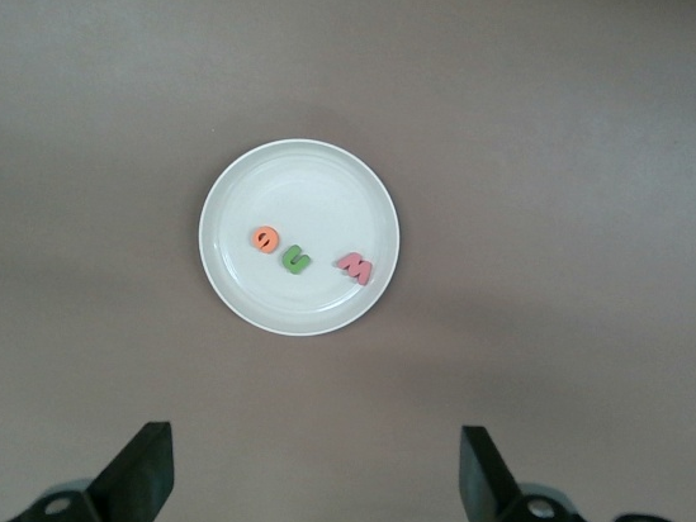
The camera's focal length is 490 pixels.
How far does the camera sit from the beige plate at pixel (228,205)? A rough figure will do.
19in
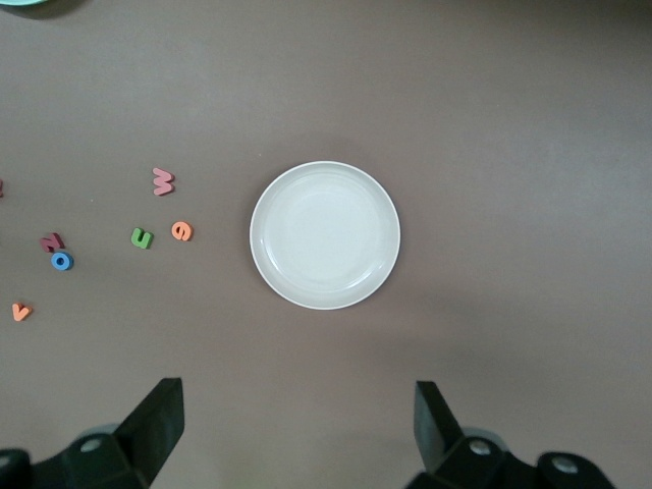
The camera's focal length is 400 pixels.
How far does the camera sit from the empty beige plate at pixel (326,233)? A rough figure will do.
21in
